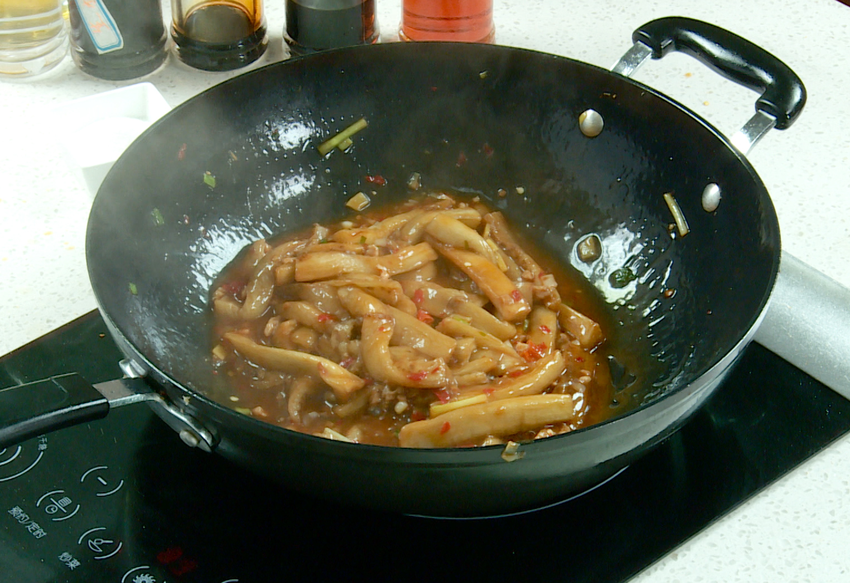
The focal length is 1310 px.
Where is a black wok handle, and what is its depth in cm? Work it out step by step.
Location: (730, 62)
Edge pixels: (652, 21), (805, 103)
Span in the image = √((805 - 652)² + (103 - 21)²) = 174 px
Physical span ≈ 9.5 cm
Distance from the camera = focal length × physical span / span in the image = 1310 × 9.5 / 174 = 71.5 cm
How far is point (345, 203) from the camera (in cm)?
78.0
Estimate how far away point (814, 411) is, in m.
0.653
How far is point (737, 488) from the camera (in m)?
0.617
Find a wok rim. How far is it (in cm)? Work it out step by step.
Location: (555, 438)
Edge pixels: (91, 270), (779, 250)
Span in the image = √((779 - 91)² + (270 - 250)²) = 688 px
Physical span ≈ 29.6 cm
Distance from the camera = focal length × physical span / span in the image = 1310 × 29.6 / 688 = 56.4 cm
